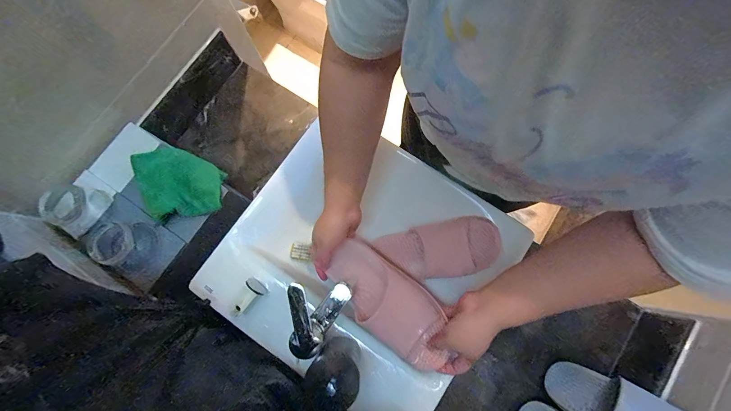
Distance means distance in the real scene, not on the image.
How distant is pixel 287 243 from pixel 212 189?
17.6 cm

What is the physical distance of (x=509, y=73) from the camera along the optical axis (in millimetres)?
225

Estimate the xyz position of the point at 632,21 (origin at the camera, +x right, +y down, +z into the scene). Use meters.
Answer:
(0.144, -0.099, 0.168)

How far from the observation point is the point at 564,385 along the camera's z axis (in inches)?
22.89

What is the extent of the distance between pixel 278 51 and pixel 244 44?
1029 mm

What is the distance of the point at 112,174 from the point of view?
60.1 cm

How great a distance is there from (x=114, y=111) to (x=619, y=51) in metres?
0.767

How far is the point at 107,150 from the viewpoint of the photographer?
0.609m

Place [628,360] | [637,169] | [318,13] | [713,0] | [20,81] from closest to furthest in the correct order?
[713,0] < [637,169] < [20,81] < [628,360] < [318,13]

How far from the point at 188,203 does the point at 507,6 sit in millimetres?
583

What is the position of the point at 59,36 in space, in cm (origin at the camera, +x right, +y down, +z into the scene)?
(-48.4, -26.8, 49.5)

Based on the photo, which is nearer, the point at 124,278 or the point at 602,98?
the point at 602,98

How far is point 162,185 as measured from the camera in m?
0.574

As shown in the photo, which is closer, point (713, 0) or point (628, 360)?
point (713, 0)

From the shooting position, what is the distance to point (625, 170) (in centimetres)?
22.6

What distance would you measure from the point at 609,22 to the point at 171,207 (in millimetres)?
640

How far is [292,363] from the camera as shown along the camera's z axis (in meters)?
0.531

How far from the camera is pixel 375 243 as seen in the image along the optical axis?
0.602 meters

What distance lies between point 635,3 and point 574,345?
2.274 feet

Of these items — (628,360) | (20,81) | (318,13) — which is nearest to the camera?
(20,81)

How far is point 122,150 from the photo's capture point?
24.59 inches

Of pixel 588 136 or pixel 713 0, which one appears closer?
pixel 713 0

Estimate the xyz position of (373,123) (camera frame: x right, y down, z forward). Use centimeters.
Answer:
(1.1, -11.6, 44.2)
